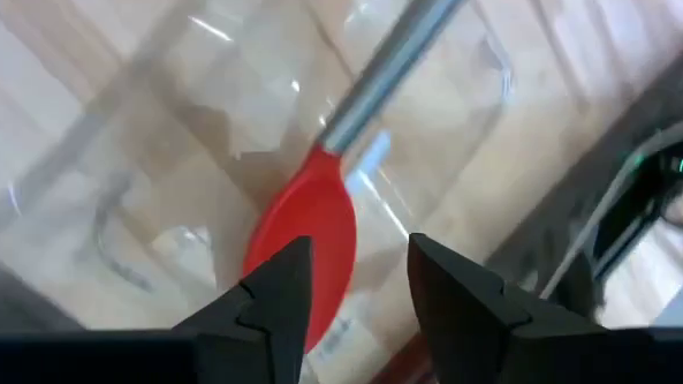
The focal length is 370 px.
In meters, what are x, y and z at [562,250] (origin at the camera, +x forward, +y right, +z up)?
(0.287, 0.169, -0.045)

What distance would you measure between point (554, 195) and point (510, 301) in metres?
0.241

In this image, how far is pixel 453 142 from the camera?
0.234m

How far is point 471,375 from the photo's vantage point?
0.226 ft

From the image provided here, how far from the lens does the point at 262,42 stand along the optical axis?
0.597 ft

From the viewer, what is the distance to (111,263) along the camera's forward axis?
173 millimetres

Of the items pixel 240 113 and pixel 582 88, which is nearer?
pixel 240 113

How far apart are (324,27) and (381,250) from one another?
0.132 m

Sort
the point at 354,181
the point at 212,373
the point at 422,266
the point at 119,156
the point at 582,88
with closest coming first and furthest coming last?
the point at 212,373 < the point at 422,266 < the point at 119,156 < the point at 354,181 < the point at 582,88

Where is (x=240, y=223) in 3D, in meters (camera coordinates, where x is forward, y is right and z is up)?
(0.192, -0.052, -0.016)

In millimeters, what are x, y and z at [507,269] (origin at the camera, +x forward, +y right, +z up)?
(272, 120, -56)

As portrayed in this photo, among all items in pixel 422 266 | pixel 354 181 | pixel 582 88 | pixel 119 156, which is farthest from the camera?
pixel 582 88

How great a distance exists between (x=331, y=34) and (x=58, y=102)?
129mm

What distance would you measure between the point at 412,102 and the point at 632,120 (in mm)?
193

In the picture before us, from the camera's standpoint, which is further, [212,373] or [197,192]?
[197,192]

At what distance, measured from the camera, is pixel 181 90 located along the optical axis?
17.3 centimetres

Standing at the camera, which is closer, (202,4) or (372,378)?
(202,4)

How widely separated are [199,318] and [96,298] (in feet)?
0.477

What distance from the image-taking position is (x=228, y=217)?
0.190m

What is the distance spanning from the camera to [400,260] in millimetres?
238

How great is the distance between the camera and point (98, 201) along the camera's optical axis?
16.8cm

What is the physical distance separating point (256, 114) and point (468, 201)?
0.147m

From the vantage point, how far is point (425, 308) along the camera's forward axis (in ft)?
0.295
